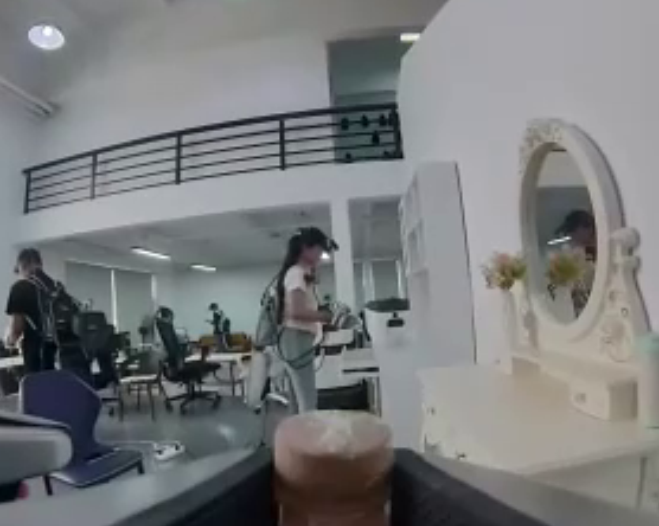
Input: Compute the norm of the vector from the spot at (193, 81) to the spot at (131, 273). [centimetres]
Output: 366.3 centimetres
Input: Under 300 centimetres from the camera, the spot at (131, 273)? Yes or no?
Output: no
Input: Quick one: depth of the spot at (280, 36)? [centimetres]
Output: 476.9 centimetres
